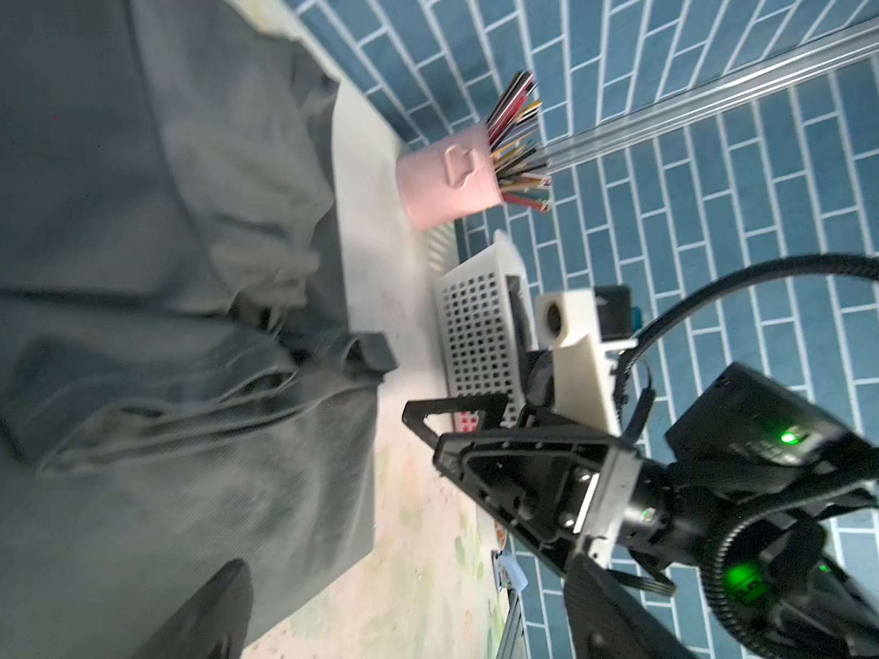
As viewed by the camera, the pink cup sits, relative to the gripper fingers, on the right.
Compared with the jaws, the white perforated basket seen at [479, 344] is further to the right in the image.
